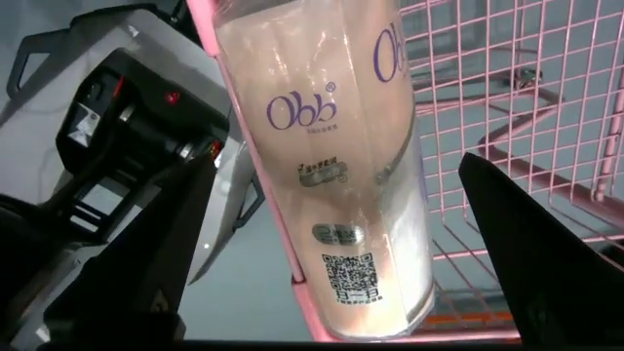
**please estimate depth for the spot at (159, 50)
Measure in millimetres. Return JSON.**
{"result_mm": 568}

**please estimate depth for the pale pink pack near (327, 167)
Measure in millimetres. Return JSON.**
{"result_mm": 140}

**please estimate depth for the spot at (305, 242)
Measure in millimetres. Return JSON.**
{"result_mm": 169}

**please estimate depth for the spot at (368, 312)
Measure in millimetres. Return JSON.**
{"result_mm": 179}

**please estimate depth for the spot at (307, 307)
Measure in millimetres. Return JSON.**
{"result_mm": 222}

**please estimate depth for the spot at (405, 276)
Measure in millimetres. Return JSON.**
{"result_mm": 173}

